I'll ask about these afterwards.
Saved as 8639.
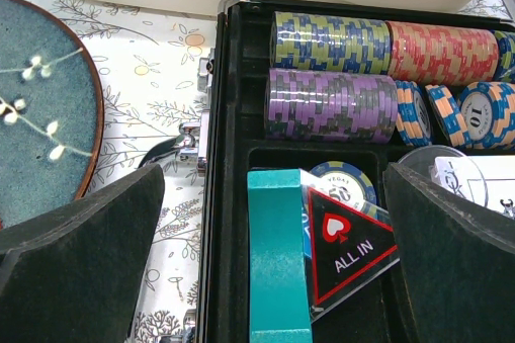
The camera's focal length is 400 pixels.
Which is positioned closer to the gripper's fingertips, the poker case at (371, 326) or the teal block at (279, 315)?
the teal block
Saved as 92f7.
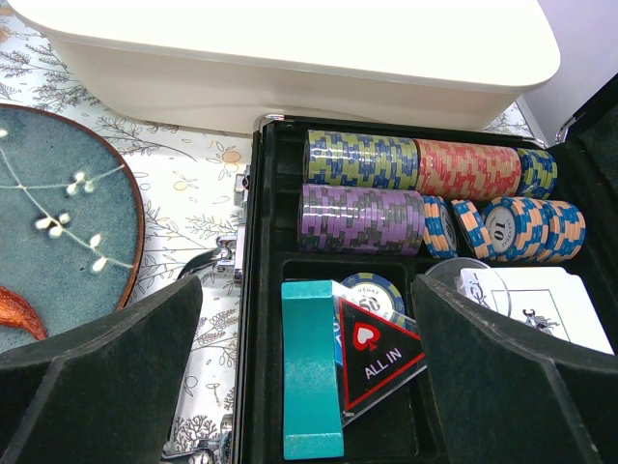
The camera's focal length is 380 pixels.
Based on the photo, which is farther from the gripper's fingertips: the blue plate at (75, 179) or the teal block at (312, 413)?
the blue plate
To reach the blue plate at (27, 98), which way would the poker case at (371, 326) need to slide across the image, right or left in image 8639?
left
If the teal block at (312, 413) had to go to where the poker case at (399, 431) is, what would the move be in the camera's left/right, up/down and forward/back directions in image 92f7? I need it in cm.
4.2 cm right, 1.8 cm down, 1.9 cm forward
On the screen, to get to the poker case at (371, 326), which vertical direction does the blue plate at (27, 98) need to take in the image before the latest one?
down
